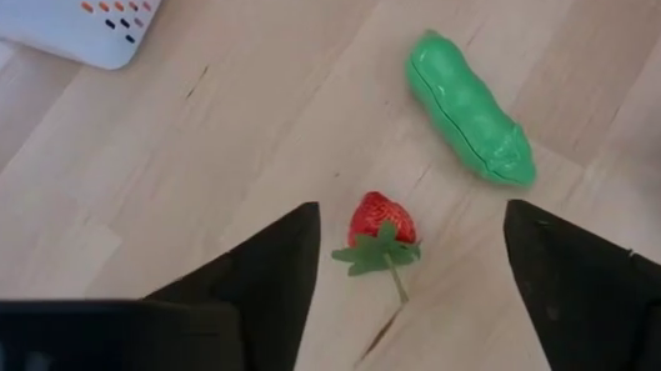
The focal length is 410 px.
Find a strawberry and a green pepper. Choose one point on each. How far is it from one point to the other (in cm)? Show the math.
Strawberry: pixel (382, 247), depth ≈ 17.2 cm
Green pepper: pixel (482, 134), depth ≈ 18.2 cm
Gap in the image plane ≈ 6.7 cm
Depth gap = 18.2 - 17.2 = 1.0 cm
Distance = √(gap in the image plane² + depth gap²) = √(6.7² + 1.0²) = 6.8 cm
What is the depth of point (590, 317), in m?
0.063
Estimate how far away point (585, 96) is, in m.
0.208
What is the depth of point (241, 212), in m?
0.211
